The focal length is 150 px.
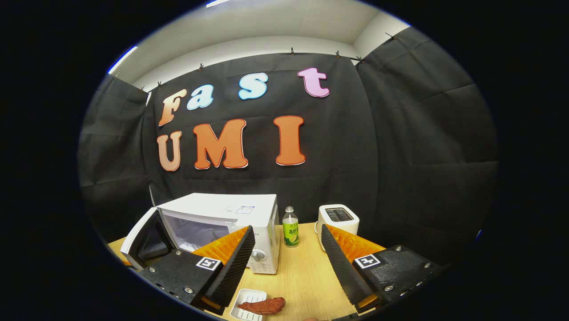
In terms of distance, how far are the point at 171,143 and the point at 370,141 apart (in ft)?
4.250

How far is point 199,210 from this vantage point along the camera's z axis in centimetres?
35.9

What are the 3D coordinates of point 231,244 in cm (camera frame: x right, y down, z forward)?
(-4.8, 8.5, 10.1)

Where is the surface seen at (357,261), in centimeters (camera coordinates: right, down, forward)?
(4.9, 7.6, 6.2)

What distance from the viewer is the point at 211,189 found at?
0.764 m

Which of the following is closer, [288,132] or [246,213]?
[246,213]

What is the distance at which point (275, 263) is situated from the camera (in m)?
0.315

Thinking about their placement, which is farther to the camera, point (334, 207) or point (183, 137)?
point (183, 137)

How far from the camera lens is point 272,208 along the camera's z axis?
1.346 feet

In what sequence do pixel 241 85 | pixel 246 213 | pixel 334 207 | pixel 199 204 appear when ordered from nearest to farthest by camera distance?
pixel 246 213 → pixel 199 204 → pixel 334 207 → pixel 241 85

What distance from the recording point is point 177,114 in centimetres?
74.8

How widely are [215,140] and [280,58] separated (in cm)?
80.1

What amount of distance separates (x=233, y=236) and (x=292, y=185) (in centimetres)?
65.3

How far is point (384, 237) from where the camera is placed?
1.933ft

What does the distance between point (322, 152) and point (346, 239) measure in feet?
2.250

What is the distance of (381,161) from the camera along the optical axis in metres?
0.718

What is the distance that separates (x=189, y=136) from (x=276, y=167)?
2.028 ft

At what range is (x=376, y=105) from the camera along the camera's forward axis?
2.363ft

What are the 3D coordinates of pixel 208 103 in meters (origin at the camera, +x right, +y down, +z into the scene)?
(-0.500, -0.426, 0.768)

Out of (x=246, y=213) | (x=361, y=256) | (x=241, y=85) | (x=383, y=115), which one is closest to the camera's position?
(x=361, y=256)

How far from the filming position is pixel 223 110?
0.769 metres

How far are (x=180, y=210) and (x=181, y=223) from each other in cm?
19.8
